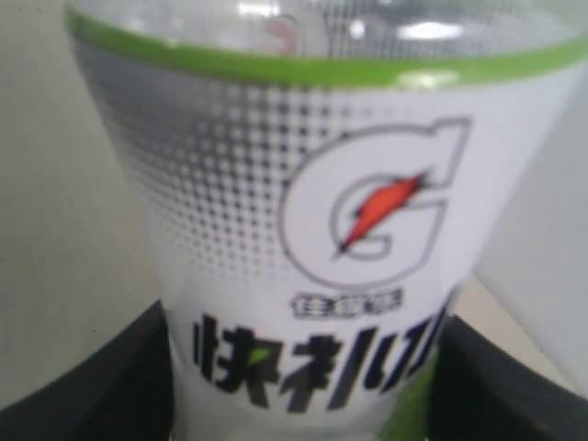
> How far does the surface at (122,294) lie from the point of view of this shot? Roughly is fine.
18 centimetres
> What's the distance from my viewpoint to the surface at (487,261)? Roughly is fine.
32 centimetres
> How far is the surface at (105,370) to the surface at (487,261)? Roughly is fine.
29 centimetres
